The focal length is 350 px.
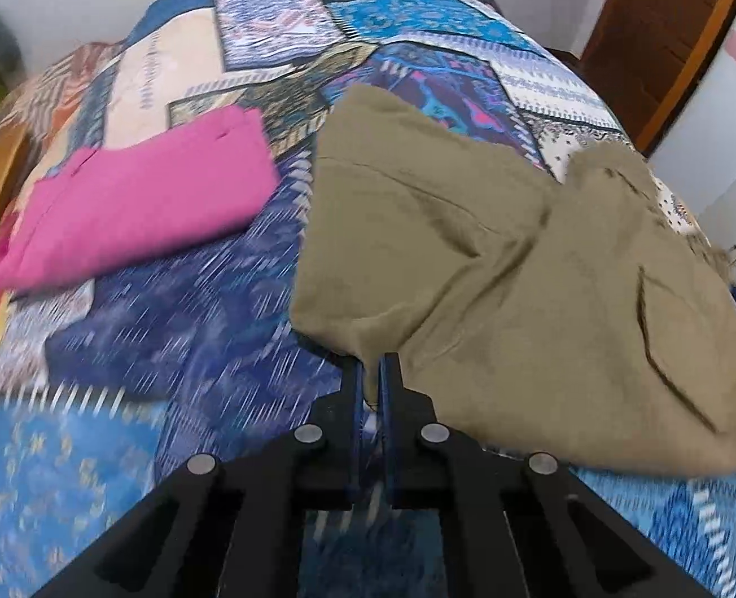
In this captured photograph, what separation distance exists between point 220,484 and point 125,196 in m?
0.235

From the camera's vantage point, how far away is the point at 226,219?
0.205m

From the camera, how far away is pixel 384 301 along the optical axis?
0.464ft

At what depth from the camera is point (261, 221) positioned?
0.183 meters

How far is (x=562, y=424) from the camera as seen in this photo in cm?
12.1

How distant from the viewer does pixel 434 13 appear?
0.366 m

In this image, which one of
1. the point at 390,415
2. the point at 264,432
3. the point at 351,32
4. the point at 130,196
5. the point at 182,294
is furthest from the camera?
the point at 351,32

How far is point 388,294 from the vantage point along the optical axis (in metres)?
0.142

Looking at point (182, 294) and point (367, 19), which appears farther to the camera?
point (367, 19)

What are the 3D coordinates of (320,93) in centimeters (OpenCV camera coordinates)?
(-4.2, -17.6, 25.8)

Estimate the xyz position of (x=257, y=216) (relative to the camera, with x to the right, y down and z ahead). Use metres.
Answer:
(-0.062, -0.046, 0.184)

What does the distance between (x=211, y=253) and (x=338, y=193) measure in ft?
0.288

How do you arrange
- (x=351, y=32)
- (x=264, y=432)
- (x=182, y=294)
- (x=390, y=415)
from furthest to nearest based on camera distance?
(x=351, y=32) > (x=182, y=294) > (x=264, y=432) > (x=390, y=415)

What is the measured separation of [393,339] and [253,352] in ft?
0.202

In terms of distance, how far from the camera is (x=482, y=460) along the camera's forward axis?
7.0 cm

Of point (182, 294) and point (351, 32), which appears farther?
point (351, 32)

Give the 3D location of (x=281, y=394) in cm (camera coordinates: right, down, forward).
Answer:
(-3.5, 3.9, 13.4)

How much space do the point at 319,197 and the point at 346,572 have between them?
158mm

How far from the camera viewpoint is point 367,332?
13.4cm

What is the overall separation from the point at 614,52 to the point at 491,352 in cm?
230.1

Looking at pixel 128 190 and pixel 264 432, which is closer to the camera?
pixel 264 432

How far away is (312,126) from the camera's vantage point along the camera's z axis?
243mm

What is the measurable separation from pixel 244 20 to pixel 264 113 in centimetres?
24.0
